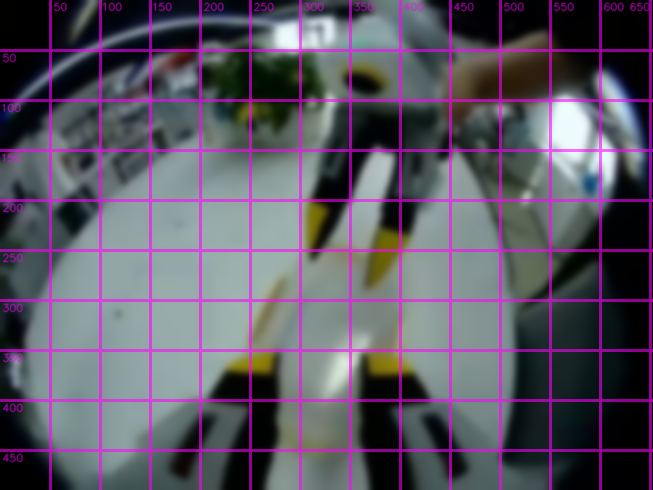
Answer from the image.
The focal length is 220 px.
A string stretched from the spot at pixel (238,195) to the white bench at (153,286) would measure 24.5 cm.
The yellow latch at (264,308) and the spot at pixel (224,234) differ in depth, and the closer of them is the yellow latch at (264,308).
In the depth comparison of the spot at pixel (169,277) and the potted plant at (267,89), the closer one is the spot at pixel (169,277).
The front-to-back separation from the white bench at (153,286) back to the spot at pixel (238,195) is 14.4 cm.
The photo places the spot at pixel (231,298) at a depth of 25.7 cm.
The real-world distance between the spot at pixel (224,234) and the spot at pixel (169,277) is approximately 11.9 cm.
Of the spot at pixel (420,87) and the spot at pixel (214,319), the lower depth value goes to the spot at pixel (420,87).
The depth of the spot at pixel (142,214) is 40.2 cm.
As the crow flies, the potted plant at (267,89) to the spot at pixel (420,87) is 46.4 cm.
